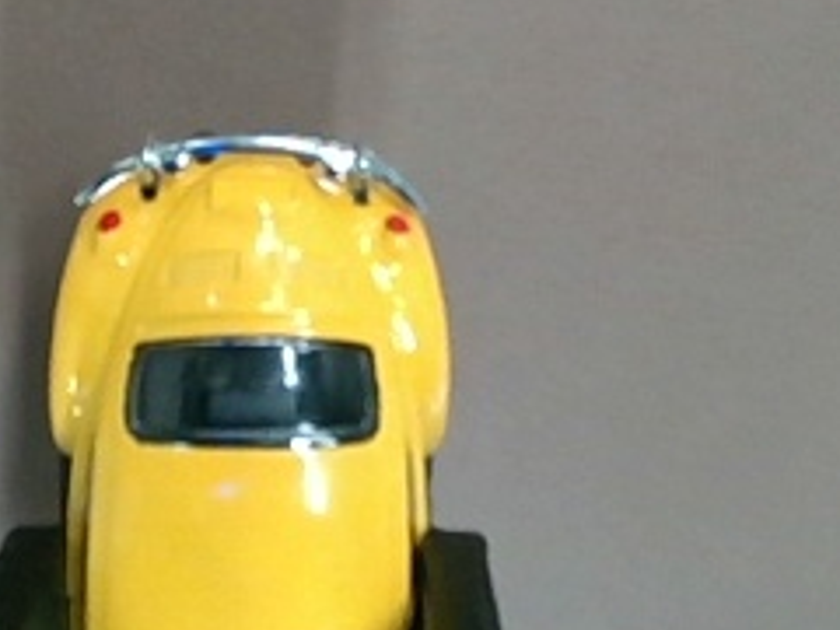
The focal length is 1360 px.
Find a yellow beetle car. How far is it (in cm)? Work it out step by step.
Location: (250, 323)
Edges: (68, 544), (414, 544)
Size in the image = 414 - 68 = 346 px
Physical size ~ 3.7 cm
Depth = focal length * physical size / size in the image = 1360 * 3.7 / 346 = 14.5 cm
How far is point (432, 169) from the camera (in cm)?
20.6
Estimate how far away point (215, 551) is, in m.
0.137
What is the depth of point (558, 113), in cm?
20.8
